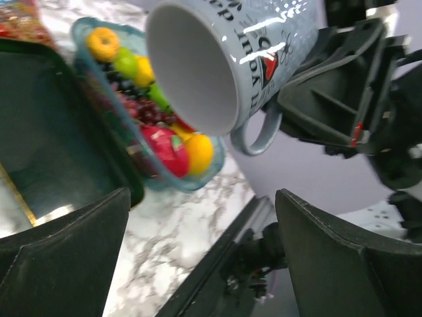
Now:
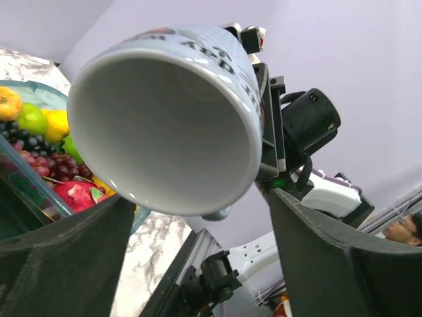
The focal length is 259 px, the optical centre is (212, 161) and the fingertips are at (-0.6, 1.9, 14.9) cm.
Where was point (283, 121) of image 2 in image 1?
[401, 87]
